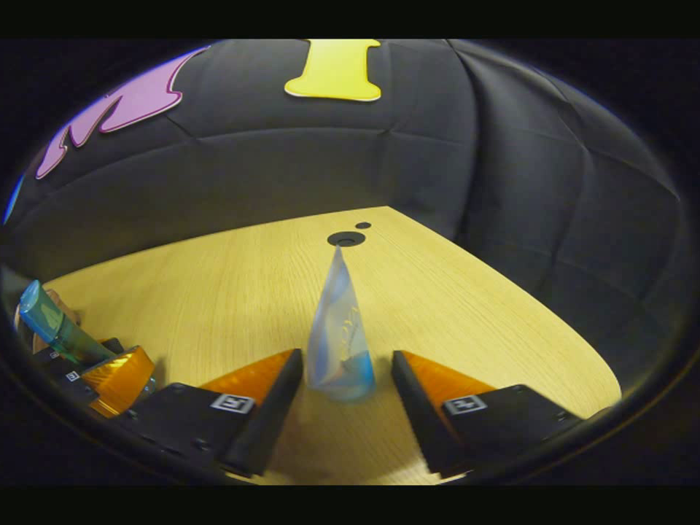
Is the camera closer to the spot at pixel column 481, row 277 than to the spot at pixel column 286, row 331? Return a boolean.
False
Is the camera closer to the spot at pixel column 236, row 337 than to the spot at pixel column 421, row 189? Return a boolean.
True
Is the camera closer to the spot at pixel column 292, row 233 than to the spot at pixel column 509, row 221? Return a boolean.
True
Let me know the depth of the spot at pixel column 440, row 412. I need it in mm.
67 millimeters.
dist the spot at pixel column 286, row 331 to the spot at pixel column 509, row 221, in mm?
549 millimeters.
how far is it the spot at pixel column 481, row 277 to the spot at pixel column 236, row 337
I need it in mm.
269 millimeters.
